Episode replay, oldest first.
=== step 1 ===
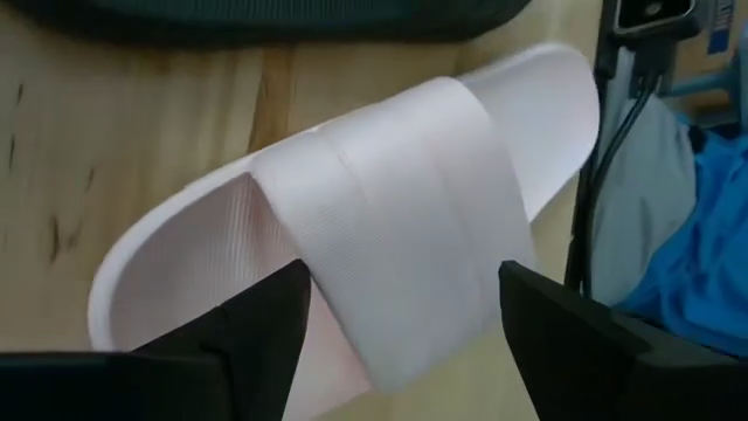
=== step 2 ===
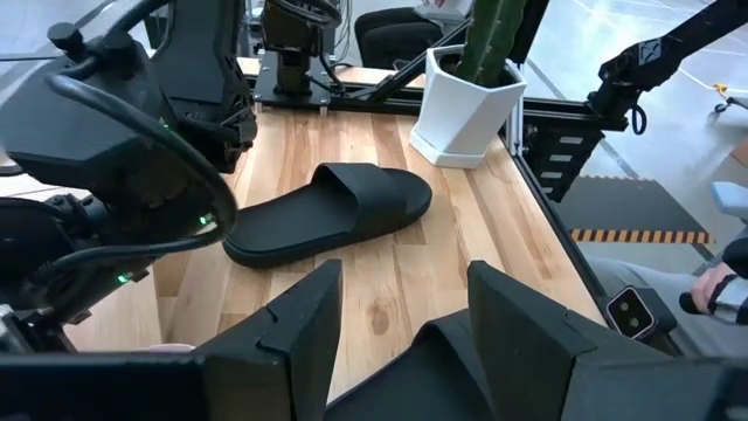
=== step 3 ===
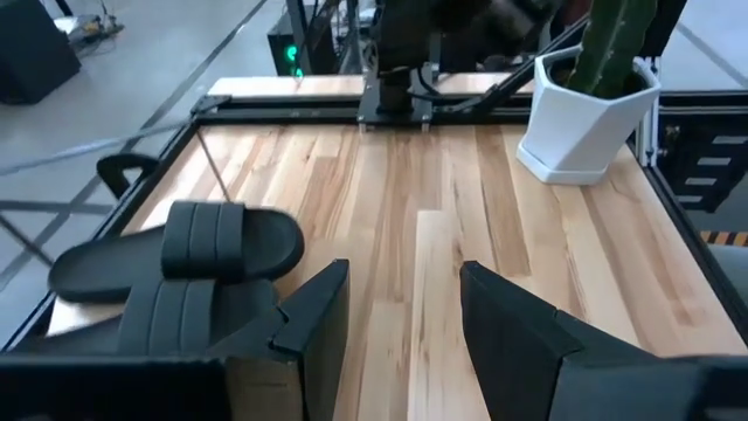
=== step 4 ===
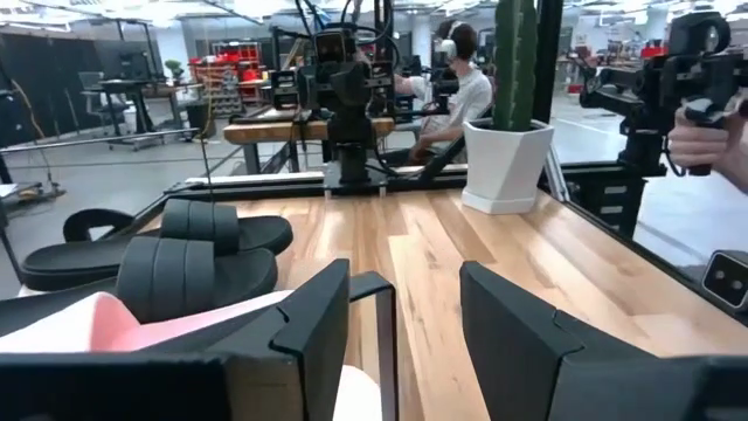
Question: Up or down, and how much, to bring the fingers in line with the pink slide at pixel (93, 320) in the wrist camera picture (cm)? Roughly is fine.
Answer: down by 8

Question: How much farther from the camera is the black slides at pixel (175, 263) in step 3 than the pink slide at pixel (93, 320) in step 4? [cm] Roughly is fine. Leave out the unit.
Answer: 12

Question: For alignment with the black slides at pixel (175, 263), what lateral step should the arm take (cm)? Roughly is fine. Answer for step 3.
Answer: left by 20

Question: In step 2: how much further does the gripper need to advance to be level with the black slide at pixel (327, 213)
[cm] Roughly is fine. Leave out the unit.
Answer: 32

